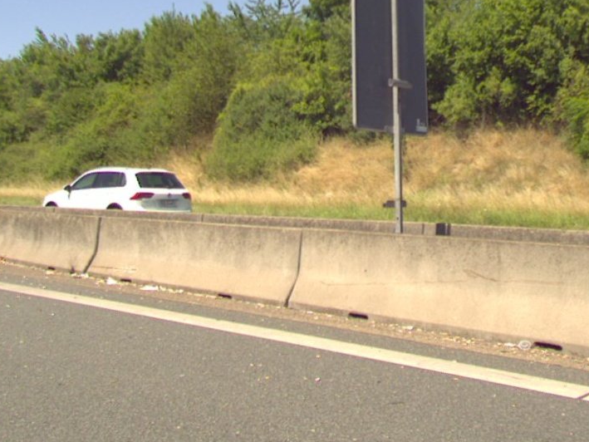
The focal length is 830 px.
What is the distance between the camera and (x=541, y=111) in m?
34.4

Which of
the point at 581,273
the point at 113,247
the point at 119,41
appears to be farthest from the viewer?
the point at 119,41

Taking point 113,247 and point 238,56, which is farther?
point 238,56

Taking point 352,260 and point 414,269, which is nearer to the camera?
point 414,269

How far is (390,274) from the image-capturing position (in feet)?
25.7

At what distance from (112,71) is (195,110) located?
2003 centimetres

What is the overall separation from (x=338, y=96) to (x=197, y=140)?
10744mm

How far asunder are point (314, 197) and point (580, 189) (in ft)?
39.6

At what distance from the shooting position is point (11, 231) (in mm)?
13722

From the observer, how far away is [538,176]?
32.3 meters

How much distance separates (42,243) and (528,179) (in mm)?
23510

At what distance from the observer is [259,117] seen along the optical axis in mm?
44533

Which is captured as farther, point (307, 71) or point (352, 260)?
point (307, 71)

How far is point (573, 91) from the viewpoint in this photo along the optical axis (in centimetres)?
3331

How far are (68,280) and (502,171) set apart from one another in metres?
25.3

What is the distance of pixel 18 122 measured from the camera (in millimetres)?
64256

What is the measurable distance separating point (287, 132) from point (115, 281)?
32.8 metres

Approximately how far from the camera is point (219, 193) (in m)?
16.8

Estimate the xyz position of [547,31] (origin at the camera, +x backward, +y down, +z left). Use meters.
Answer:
(-34.41, -7.81, -10.81)

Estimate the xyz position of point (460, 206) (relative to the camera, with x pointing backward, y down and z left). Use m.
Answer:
(-29.43, -0.52, -5.96)

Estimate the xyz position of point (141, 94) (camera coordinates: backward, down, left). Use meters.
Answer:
(-54.89, -8.18, 10.08)

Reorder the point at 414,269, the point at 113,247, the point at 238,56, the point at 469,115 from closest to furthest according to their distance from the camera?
the point at 414,269 → the point at 113,247 → the point at 469,115 → the point at 238,56

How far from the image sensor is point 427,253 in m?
7.53
